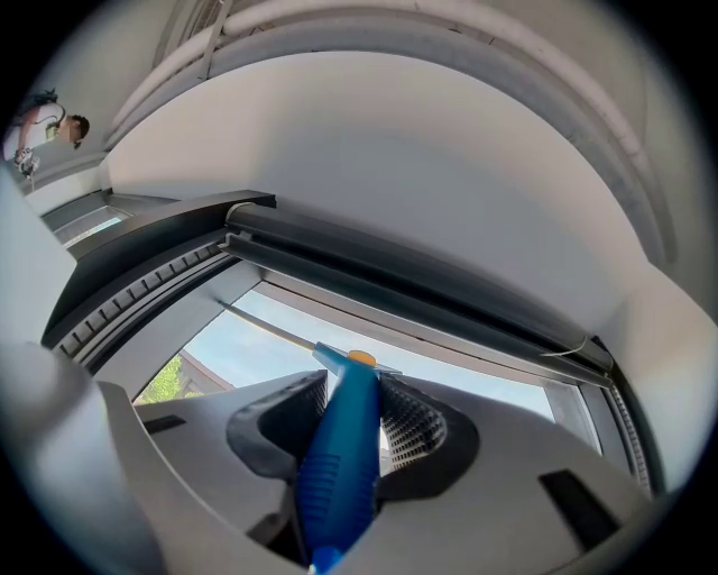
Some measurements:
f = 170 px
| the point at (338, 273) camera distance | 0.15 m |
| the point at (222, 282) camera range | 0.16 m |
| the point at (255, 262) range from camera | 0.15 m |
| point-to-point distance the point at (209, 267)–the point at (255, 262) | 0.05 m |
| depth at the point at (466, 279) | 0.16 m |
